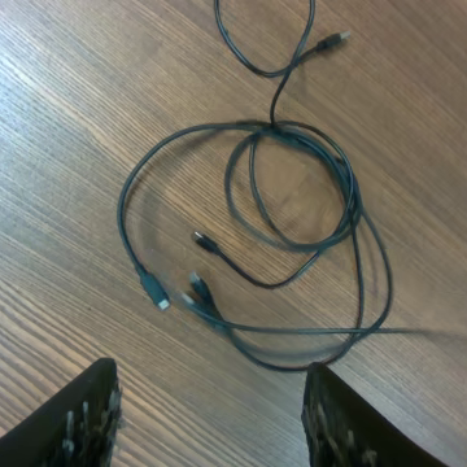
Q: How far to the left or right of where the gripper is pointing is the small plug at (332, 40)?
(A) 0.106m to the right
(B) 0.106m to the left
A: A
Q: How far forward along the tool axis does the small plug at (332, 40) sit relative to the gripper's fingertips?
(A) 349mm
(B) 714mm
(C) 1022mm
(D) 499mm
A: A
